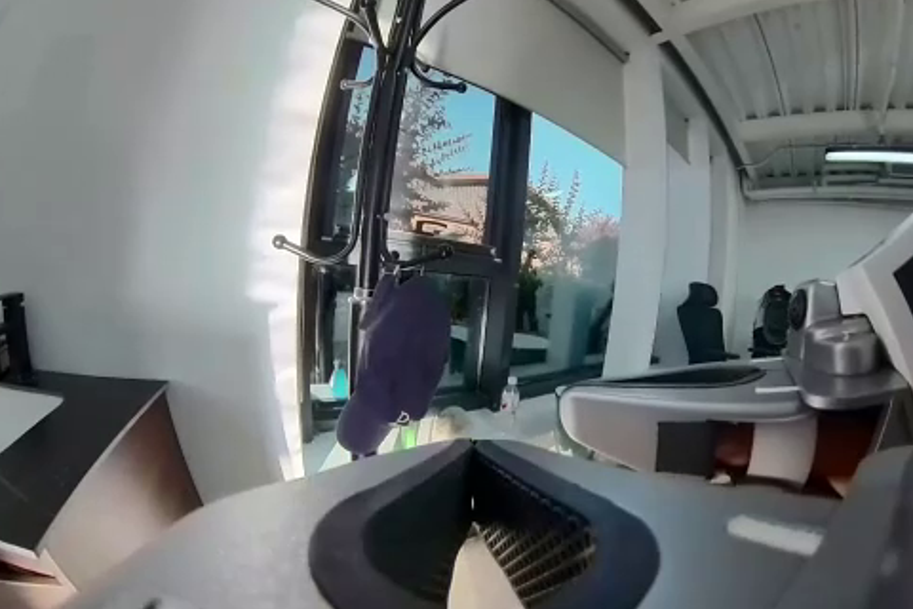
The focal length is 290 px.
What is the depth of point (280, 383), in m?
0.56
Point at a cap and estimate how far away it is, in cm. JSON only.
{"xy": [396, 364], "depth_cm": 34.1}
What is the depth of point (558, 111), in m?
1.13
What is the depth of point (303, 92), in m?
0.50
